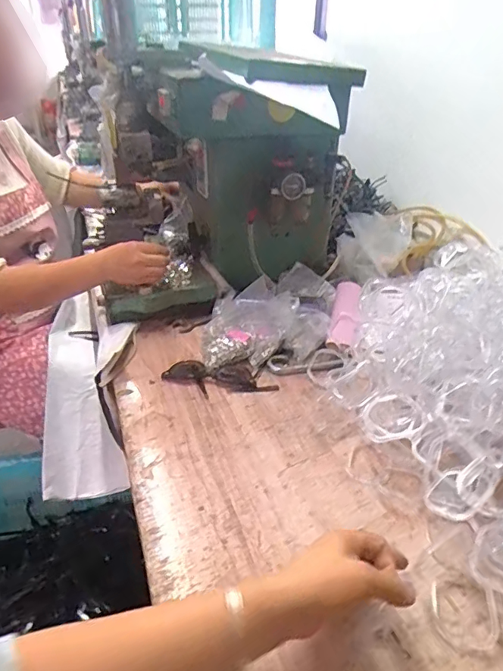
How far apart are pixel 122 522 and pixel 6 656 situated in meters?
1.186

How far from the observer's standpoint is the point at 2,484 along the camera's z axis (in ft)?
4.479

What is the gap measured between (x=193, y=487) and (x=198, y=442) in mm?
85

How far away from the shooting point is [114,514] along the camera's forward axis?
4.767 ft

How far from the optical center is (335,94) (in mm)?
854

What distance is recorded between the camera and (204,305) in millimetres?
1013

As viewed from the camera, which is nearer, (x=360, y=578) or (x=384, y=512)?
(x=360, y=578)

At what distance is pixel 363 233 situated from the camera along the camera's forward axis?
1.249m

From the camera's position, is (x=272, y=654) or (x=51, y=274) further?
(x=51, y=274)

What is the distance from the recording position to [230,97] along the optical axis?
0.802 meters

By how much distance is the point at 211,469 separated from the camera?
0.655m

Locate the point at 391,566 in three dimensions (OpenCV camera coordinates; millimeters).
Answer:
(132, 219, 456)

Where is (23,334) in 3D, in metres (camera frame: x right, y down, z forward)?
(-0.567, -0.003, 1.194)

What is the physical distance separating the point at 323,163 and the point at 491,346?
0.508 meters

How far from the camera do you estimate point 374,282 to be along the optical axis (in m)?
0.631

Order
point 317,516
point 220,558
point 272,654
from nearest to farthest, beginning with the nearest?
point 272,654
point 220,558
point 317,516

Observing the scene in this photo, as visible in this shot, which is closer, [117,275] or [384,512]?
[384,512]

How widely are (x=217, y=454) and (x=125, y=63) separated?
766 mm

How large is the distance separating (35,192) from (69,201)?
13.3 cm

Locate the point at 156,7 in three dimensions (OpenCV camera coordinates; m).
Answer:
(-0.228, -0.784, 1.152)

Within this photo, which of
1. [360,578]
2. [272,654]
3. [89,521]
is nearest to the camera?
[360,578]

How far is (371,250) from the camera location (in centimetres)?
120.1

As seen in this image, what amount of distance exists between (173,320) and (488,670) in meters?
0.759
